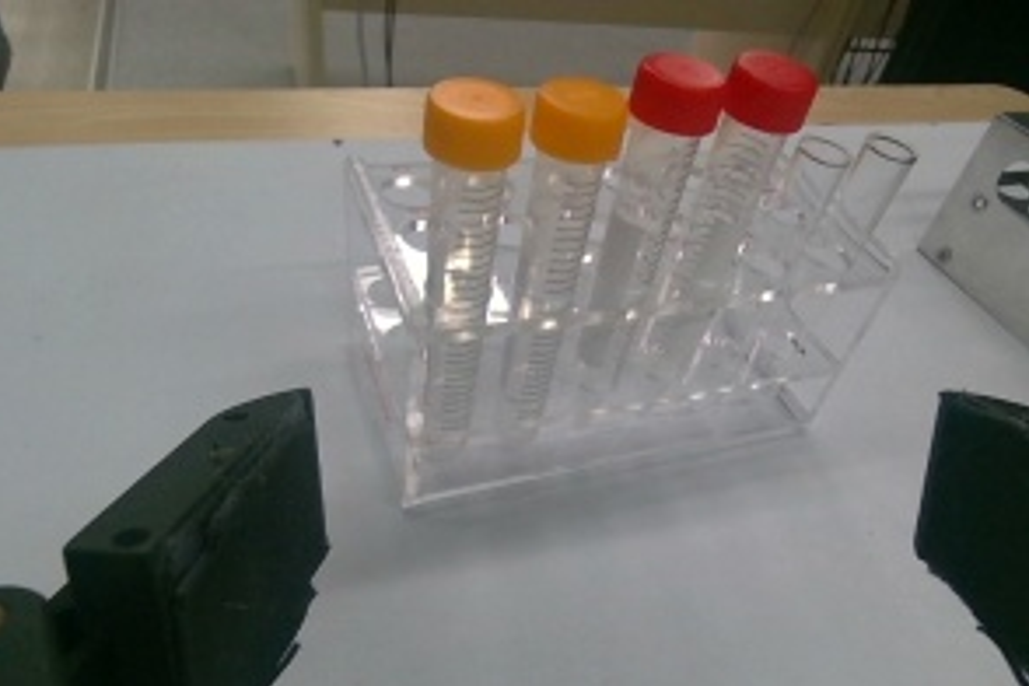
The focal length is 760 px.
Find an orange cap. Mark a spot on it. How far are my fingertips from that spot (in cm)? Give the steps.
Where the fingertips would meet: at (609, 433), depth ≈ 11.2 cm
Orange cap: at (474, 106), depth ≈ 15.6 cm
Ahead = object depth - fingertip depth = 15.6 - 11.2 = 4.4 cm
Right of the fingertips ≈ -2.4 cm
Down from the fingertips ≈ -6.6 cm
Total distance = sqrt(ahead^2 + right^2 + down^2) = sqrt(4.4^2 + (-2.4)^2 + (-6.6)^2) = 8.3 cm
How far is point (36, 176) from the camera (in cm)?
31.7
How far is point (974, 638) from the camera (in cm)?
23.0
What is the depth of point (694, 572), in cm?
23.2
